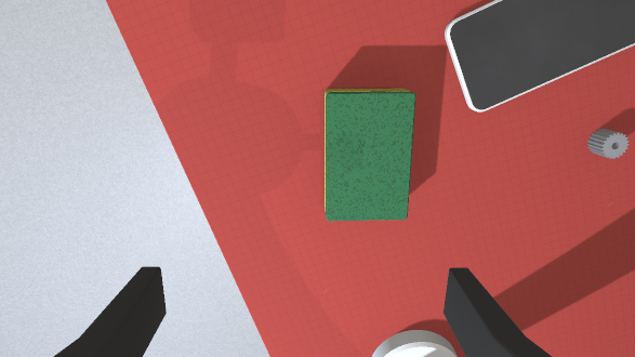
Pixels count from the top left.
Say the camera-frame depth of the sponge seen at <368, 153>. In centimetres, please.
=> I'd estimate 30.1cm.
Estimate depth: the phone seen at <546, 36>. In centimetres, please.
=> I'd say 30.2cm.
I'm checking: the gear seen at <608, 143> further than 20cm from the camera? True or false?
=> True.
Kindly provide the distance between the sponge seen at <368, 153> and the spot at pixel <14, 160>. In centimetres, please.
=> Roughly 120.1cm.
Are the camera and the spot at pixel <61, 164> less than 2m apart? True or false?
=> True.
